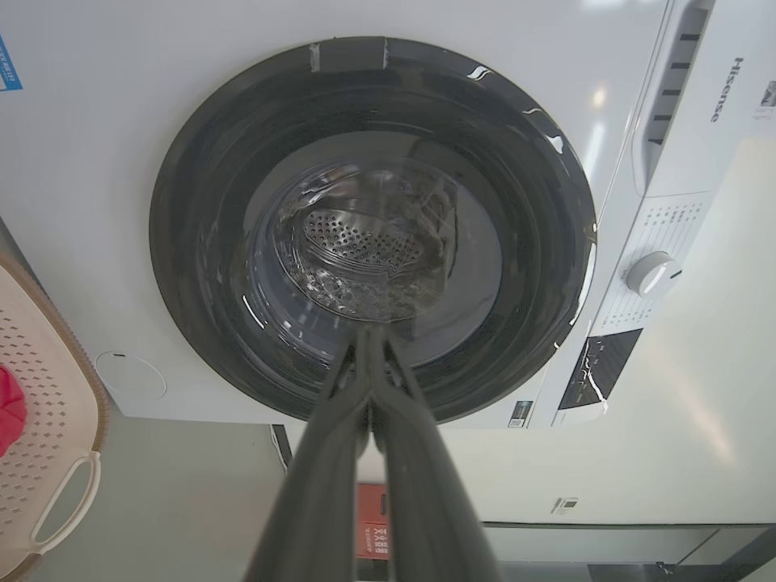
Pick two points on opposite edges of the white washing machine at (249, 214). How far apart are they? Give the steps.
Real size ~ 89.2 cm
Endpoints: (0, 214), (704, 214)
Apparent size = 704 - 0 = 704 px
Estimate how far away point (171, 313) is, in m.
0.53
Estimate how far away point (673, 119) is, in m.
0.42
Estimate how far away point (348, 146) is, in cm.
41.9
